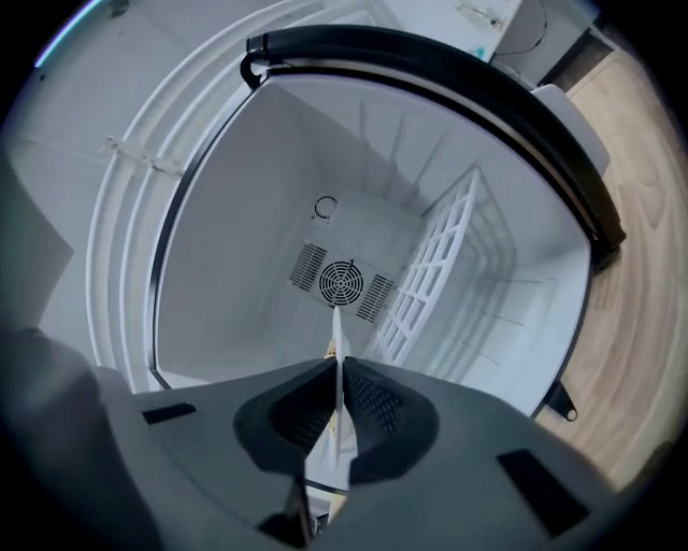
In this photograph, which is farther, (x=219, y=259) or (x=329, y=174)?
(x=329, y=174)

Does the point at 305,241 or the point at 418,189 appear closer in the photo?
the point at 418,189

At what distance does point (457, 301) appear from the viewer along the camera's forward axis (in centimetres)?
29.0

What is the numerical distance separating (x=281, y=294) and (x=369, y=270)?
7.05 inches

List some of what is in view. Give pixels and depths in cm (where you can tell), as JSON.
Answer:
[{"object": "plate", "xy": [340, 347]}, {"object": "round fan grille", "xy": [340, 282], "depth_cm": 30.3}, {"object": "wire shelf", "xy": [431, 268]}]

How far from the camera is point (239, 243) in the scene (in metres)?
0.191

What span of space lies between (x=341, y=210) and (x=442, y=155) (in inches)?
7.96

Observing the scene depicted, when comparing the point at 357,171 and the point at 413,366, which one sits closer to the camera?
the point at 357,171

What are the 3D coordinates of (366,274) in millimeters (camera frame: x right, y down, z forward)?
(42, -6, 303)

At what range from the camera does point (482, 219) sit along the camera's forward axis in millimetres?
178

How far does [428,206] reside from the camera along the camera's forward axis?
225mm

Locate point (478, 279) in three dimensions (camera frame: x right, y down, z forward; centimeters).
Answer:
(27.3, 0.2, 27.3)

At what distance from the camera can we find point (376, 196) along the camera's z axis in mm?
271

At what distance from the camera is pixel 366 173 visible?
0.223 m

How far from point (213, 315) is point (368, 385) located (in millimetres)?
225

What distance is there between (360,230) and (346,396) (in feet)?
0.880

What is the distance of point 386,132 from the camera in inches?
5.39

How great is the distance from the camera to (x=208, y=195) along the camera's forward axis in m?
0.117
